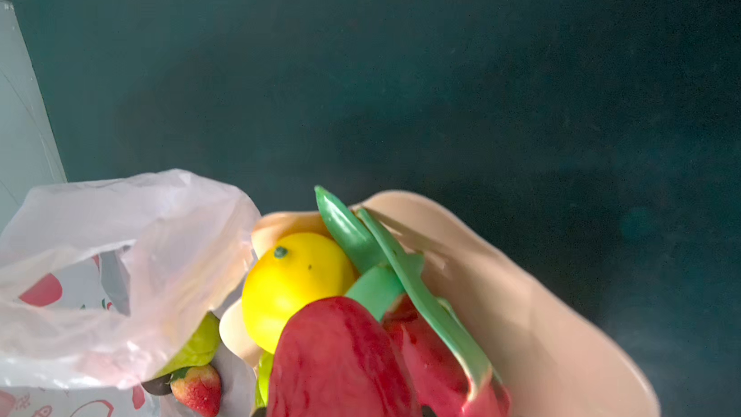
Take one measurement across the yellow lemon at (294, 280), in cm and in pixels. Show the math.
Actual size: about 6.6 cm
Opposite edges: (244, 323), (337, 245)
Size in pixels = sqrt((337 - 244)^2 + (323 - 245)^2) = 121 px
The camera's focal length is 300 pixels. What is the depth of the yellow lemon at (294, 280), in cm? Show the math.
Depth = focal length * actual size / size in pixels = 300 * 6.6 / 121 = 16.4 cm
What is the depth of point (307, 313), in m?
0.10
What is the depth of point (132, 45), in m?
0.34
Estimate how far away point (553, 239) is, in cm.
16.0
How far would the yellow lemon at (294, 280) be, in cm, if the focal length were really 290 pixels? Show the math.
Depth = focal length * actual size / size in pixels = 290 * 6.6 / 121 = 15.8 cm
